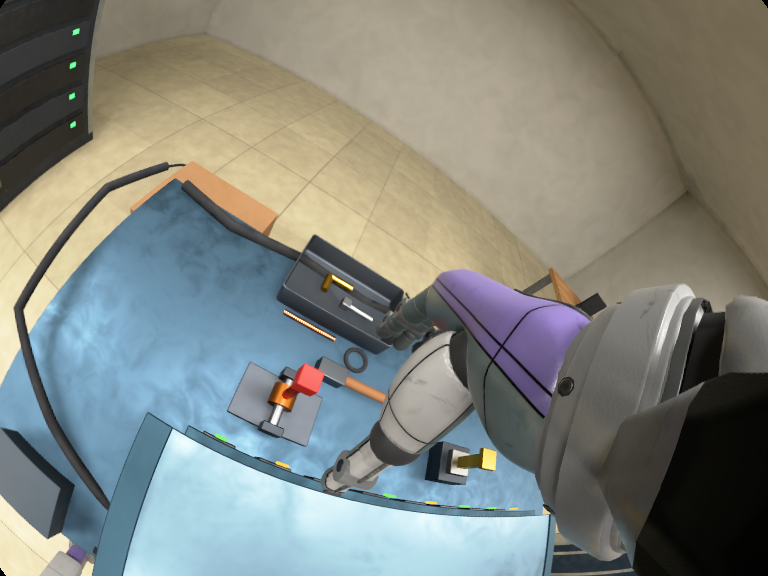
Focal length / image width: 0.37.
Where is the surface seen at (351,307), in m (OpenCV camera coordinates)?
(-0.073, 0.044, 0.637)

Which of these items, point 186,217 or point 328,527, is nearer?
point 328,527

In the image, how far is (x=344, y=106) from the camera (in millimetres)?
3468

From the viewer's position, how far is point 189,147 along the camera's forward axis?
1.636 meters

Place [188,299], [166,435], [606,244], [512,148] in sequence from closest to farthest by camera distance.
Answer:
[166,435], [188,299], [512,148], [606,244]

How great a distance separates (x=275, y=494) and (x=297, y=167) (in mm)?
2414

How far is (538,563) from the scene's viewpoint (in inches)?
12.44

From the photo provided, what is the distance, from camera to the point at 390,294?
2.379 ft

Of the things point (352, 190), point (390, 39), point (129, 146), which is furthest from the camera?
point (390, 39)

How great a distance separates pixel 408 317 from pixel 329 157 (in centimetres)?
275.7

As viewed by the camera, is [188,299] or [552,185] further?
[552,185]

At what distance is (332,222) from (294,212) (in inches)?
12.07

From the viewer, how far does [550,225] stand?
423.3cm

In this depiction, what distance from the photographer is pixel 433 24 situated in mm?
2500

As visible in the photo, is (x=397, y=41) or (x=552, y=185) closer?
(x=397, y=41)

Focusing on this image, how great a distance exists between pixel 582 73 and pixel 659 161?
1.995m

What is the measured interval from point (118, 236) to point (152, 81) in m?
2.978

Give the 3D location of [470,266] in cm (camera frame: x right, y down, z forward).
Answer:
(93.1, -23.1, 298.4)

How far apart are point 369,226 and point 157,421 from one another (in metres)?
2.236

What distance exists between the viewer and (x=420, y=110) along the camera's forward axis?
11.289 feet

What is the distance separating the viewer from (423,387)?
86 millimetres

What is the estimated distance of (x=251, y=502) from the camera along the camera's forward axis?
8.06 inches

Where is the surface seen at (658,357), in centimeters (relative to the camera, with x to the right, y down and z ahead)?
(4.4, 1.1, 3.0)
